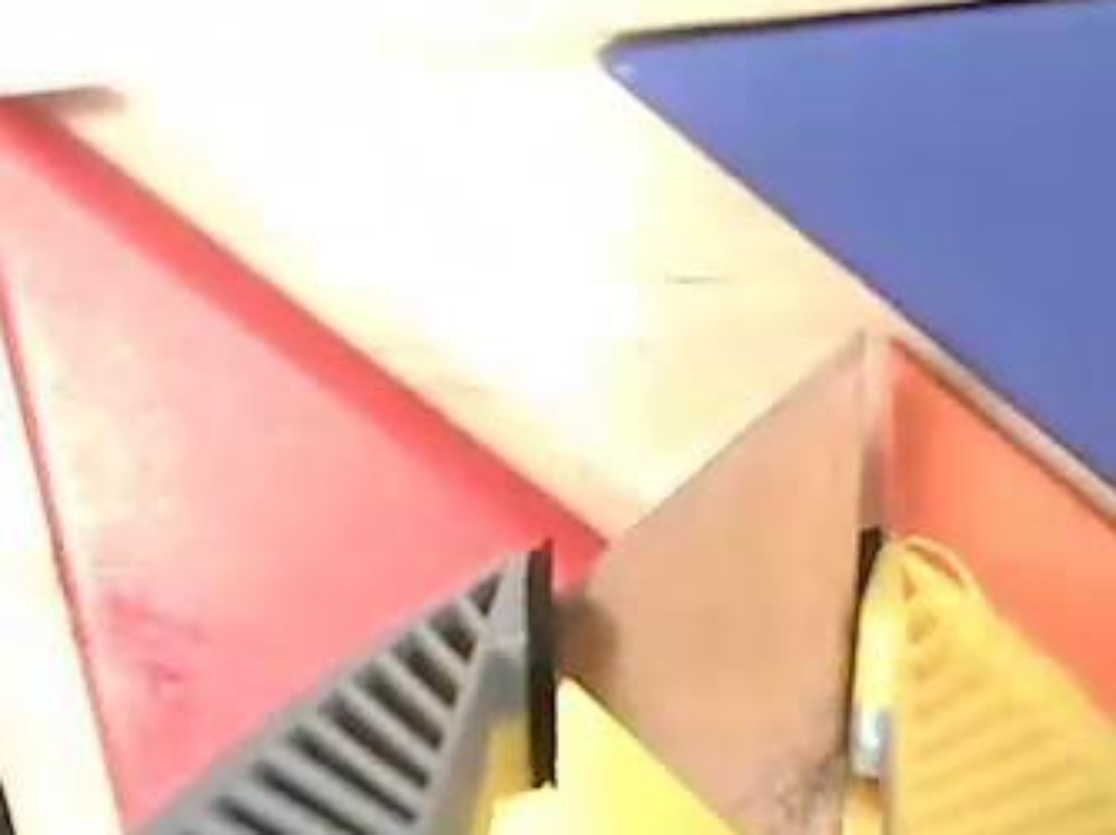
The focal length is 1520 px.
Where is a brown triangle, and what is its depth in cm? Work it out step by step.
Position in the image: (710, 626)
Endpoints: (567, 605), (850, 626)
Apparent size = √((850 − 567)² + (626 − 605)²) = 284 px
Real size ≈ 2.3 cm
Depth = focal length × real size ÷ apparent size = 1520 × 2.3 ÷ 284 = 12.3 cm
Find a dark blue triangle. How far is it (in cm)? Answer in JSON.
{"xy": [994, 155], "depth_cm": 12.9}
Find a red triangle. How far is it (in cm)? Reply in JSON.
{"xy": [258, 506], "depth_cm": 13.4}
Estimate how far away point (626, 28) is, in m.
0.124
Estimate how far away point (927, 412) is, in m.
0.136
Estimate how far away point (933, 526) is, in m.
0.140
